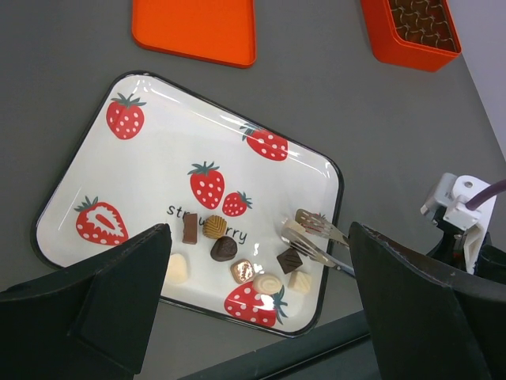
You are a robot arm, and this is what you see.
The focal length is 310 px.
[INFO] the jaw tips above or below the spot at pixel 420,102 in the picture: below
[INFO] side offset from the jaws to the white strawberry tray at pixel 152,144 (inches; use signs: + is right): -5.4
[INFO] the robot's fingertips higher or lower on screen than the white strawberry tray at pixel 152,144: lower
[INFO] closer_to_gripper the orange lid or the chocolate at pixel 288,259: chocolate
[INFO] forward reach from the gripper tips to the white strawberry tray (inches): 8.5
